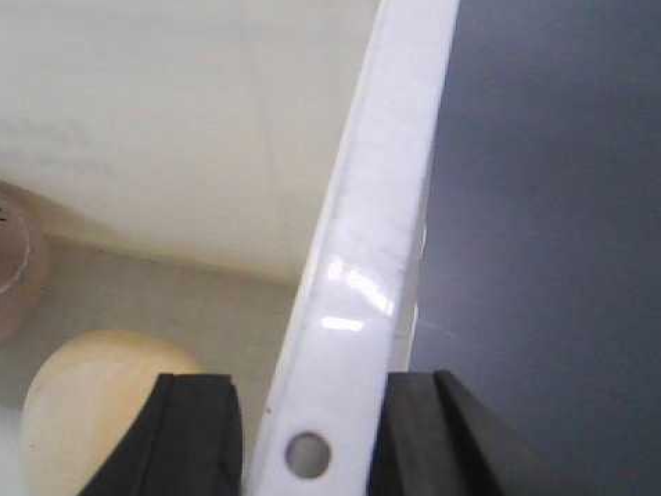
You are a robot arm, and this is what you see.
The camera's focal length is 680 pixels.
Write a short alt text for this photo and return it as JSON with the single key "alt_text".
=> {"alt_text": "Close-up of a glossy white bar between dark gripper fingers, with a cream surface and rounded objects on the left and a dark area on the right."}
Along the viewing direction, how far away is the point at [100, 409]? Reply in plain English.
=> Close to 271 mm.
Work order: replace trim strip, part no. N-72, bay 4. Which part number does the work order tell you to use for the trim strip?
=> The part number is N-72.
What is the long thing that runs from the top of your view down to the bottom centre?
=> It is a shiny, pale bar or strip with a round grey spot near its lower end.
What distance is the surface at [219, 105] from the camera at? Reply in plain English.
=> I'd say 243 mm.
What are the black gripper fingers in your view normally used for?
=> They are used for grasping and holding objects.
